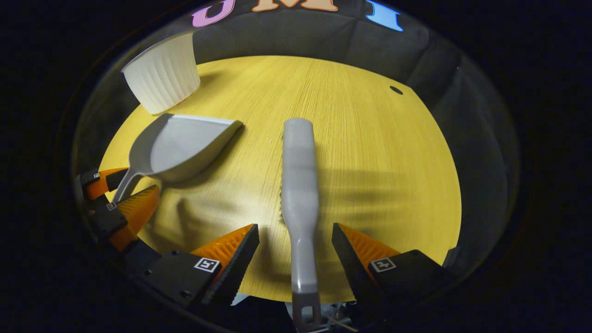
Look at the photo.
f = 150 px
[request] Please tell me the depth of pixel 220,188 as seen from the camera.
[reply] It's about 17.6 centimeters away.
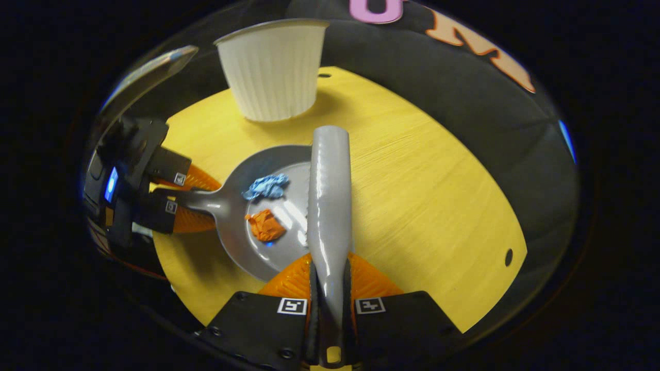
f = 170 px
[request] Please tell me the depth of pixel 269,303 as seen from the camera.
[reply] It's about 6.8 centimeters away.
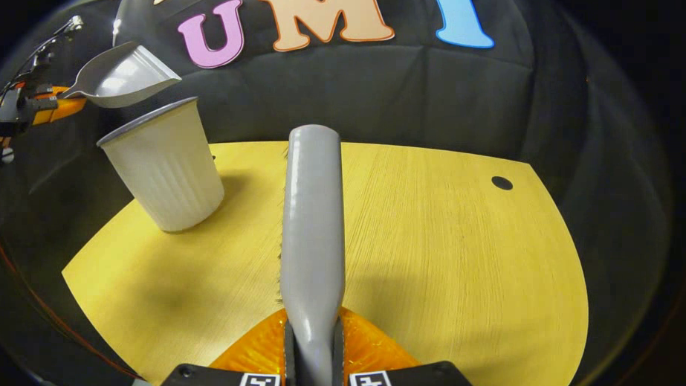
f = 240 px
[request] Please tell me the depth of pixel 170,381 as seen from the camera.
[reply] It's about 4.0 centimeters away.
